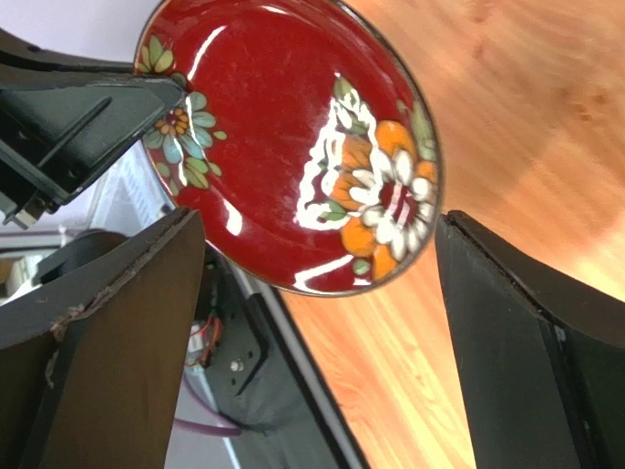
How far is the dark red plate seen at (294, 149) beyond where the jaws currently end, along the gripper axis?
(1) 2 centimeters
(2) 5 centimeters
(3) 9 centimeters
3

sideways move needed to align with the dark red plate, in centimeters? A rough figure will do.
Left 1 centimeter

